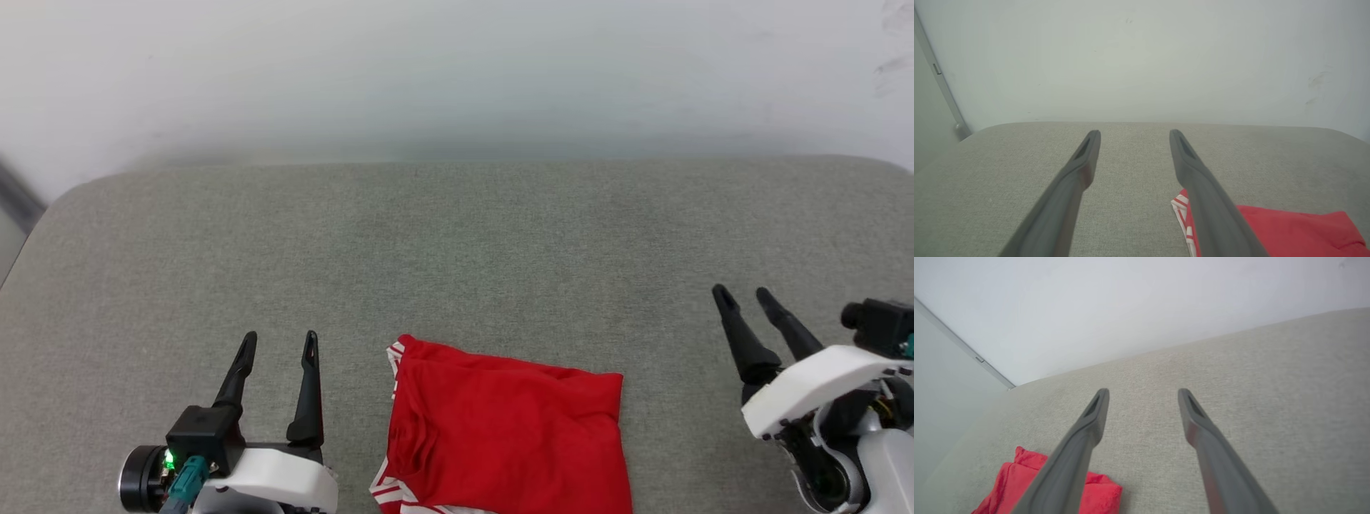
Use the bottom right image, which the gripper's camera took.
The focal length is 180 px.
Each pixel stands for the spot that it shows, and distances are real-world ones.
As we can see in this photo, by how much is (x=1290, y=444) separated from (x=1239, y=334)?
0.251m

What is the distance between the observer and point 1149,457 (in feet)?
0.715

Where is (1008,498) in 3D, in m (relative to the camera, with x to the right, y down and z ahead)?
(-0.180, 0.157, 0.227)

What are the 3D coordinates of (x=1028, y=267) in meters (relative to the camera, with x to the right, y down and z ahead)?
(-0.350, -0.359, 0.526)

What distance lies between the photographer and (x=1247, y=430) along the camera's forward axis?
198 millimetres

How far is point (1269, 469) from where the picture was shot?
16.4cm

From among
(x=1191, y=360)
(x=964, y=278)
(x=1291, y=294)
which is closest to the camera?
(x=1191, y=360)

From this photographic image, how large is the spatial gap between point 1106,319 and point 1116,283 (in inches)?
4.87

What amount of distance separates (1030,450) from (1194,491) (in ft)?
0.969

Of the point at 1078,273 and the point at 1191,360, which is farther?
the point at 1078,273

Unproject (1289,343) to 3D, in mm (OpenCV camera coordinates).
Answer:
(242, -66, 276)

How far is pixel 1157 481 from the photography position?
0.194 metres

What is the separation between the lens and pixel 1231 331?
546 mm

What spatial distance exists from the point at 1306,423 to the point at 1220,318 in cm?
42.6

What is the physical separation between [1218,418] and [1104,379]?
0.268 metres

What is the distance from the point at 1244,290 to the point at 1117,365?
0.398m

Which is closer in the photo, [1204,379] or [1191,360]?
[1204,379]

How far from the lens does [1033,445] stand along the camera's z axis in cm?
32.3

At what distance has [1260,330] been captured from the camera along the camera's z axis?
0.336 metres

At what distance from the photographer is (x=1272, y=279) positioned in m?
0.432

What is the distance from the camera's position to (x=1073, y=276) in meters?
0.521

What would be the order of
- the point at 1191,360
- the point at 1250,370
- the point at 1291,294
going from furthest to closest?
the point at 1291,294, the point at 1191,360, the point at 1250,370

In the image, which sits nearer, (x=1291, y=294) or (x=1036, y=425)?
(x=1036, y=425)
